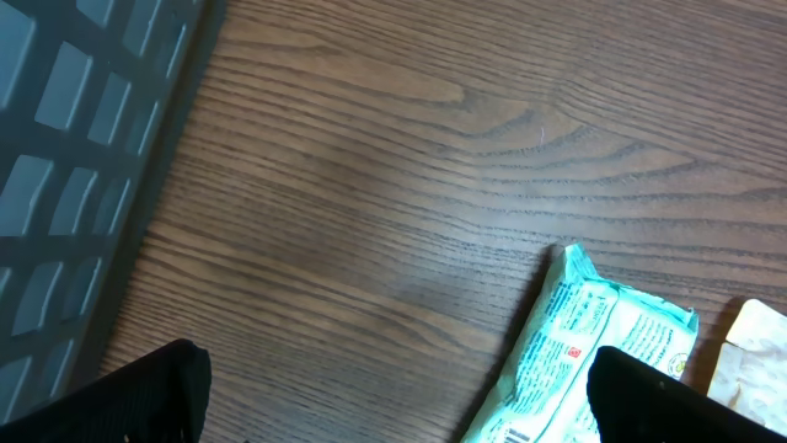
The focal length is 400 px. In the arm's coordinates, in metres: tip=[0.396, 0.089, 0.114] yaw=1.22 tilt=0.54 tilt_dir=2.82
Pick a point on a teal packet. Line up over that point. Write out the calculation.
Teal packet: at (592, 314)
Going straight down, the gripper lands at: (395, 304)
Gap right in the image: about 0.090 m
Gap up in the image: about 0.000 m
Image right, in the arm's axes = (cos(yaw), sin(yaw)) = (cos(1.22), sin(1.22)) = (0.344, 0.939)
Image up, in the arm's axes = (-sin(yaw), cos(yaw)) = (-0.939, 0.344)
Move = gap right * image right + gap up * image up = 0.090 * (0.344, 0.939) + 0.000 * (-0.939, 0.344) = (0.031, 0.085) m
Goal = tip + move = (0.396, 0.089) + (0.031, 0.085) = (0.427, 0.174) m
Length of the move = sqrt(0.031^2 + 0.085^2) = 0.090 m
Lined up before the move (within 0.02 m)? 0.090 >= 0.02, so no
